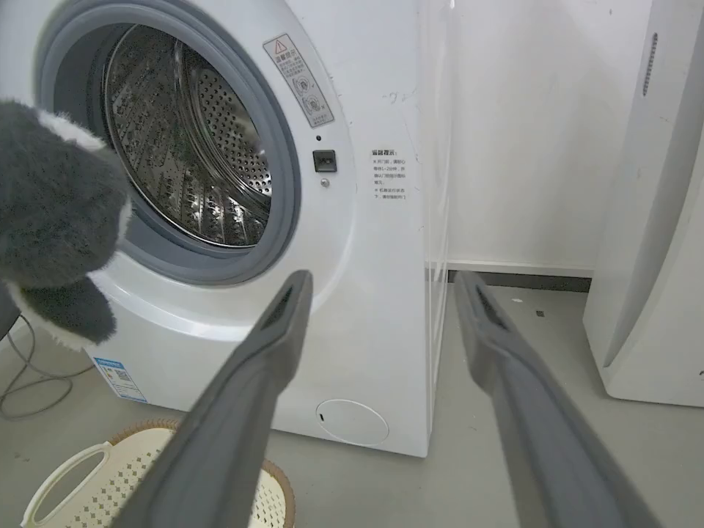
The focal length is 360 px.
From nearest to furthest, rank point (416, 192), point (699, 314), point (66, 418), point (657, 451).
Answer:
point (416, 192)
point (699, 314)
point (657, 451)
point (66, 418)

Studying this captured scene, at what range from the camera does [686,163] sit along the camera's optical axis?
40.4 cm

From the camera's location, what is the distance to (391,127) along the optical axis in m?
0.303

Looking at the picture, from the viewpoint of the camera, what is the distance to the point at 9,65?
0.416 m

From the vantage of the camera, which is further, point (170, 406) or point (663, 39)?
point (170, 406)

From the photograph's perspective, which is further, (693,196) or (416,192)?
(693,196)

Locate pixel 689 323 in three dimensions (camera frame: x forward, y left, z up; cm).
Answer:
(47.1, -48.0, -8.6)

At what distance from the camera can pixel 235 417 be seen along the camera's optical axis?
6.9cm

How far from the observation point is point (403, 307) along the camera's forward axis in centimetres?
40.0

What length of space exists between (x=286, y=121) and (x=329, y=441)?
1.700 ft

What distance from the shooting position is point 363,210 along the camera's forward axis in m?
0.350

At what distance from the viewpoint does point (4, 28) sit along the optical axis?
1.286 ft

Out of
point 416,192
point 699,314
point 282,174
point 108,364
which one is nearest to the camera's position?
point 416,192

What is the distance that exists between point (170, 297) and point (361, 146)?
38.2 cm

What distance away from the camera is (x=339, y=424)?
55.9cm

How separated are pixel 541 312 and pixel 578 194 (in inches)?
11.13

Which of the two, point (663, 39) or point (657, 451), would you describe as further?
point (657, 451)

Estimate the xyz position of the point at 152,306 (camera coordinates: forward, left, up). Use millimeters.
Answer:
(560, 299, -64)

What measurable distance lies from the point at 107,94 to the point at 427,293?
0.497 metres

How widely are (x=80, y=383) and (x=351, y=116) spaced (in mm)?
890

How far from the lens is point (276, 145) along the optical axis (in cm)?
36.1

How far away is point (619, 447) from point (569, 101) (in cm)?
62.7

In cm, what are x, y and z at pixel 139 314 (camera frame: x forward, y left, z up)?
(55.5, 31.5, -7.5)
